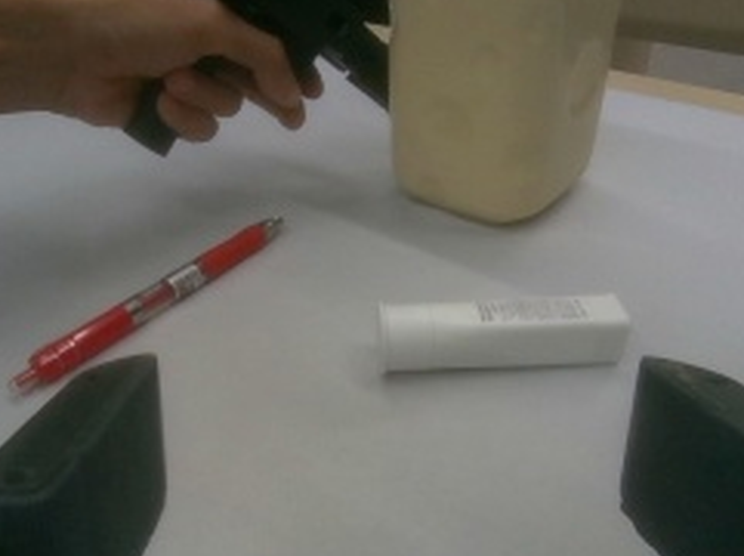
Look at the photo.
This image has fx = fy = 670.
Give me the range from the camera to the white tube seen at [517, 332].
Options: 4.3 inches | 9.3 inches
9.3 inches
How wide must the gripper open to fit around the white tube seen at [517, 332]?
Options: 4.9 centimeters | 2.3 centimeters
2.3 centimeters
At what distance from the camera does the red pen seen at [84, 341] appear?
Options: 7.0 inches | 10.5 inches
10.5 inches
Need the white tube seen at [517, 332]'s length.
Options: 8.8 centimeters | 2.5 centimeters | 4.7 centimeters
8.8 centimeters
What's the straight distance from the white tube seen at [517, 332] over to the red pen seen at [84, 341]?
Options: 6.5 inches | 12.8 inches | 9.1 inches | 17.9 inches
6.5 inches
